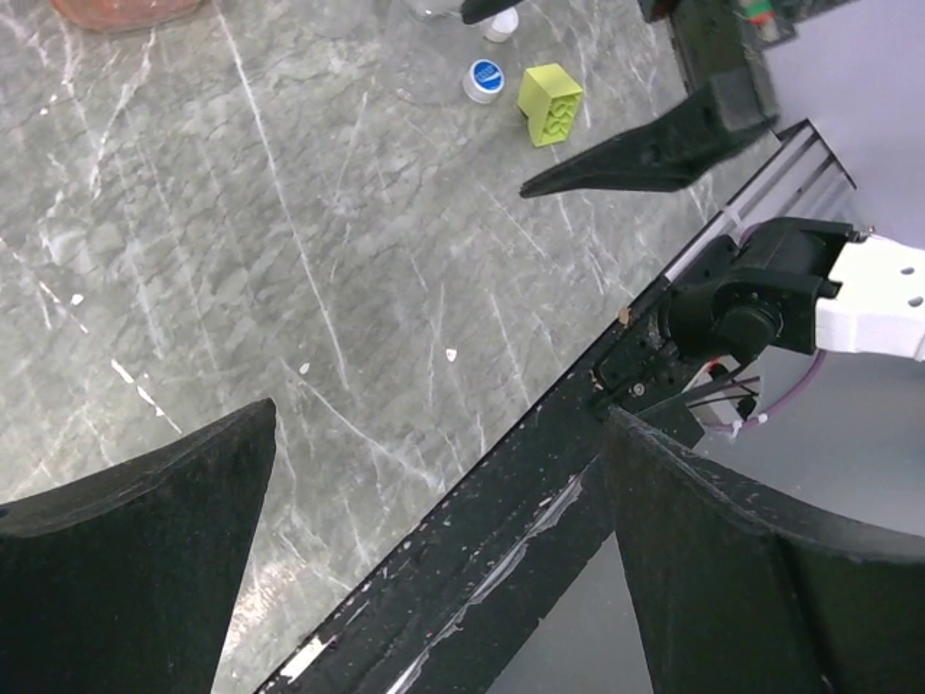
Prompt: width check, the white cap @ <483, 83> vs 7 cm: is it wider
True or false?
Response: False.

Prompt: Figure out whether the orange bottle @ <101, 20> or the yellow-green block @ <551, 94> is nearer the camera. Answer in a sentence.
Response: The orange bottle is closest.

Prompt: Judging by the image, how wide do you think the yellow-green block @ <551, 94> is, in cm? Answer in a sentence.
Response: My estimate is 4.8 cm.

